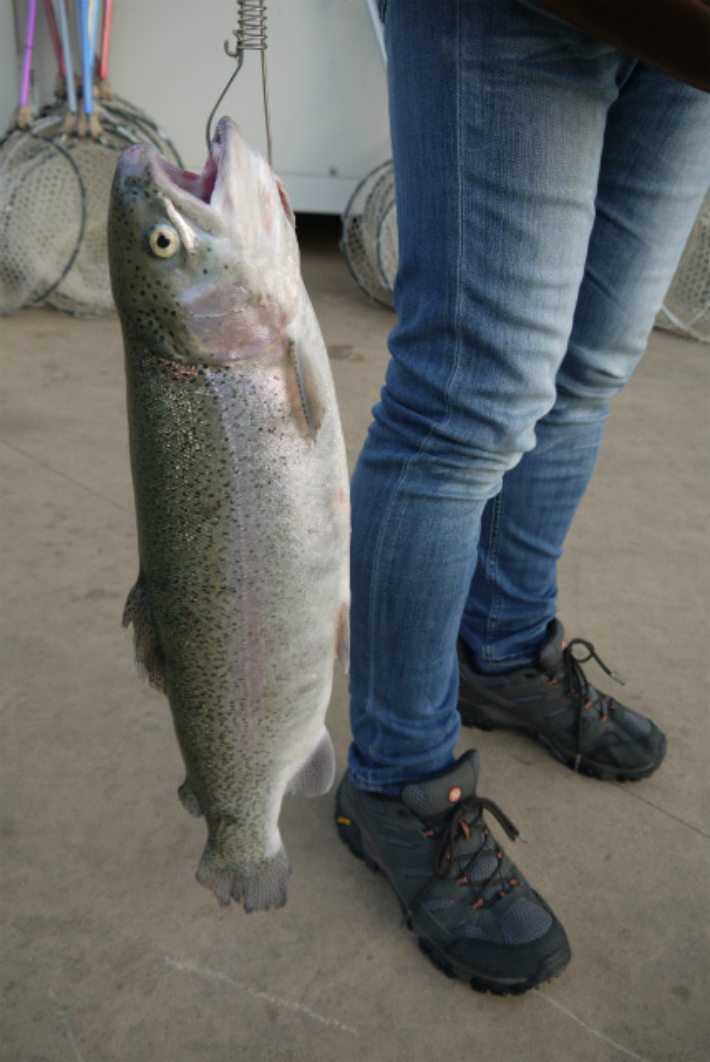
**Question:** The rainbow trout: how long? Tell me briefly.
**Answer:** 0.58 meters end to end.

**Question:** Judging by the image, how wide do you think the hiking shoe at x=455, y=880 is? Tell me briefly.
**Answer:** About 0.13 meters.

**Question:** Give your best guess for how wide the rainbow trout is. Answer in a sentence.
**Answer:** That'd be about 0.15 meters.

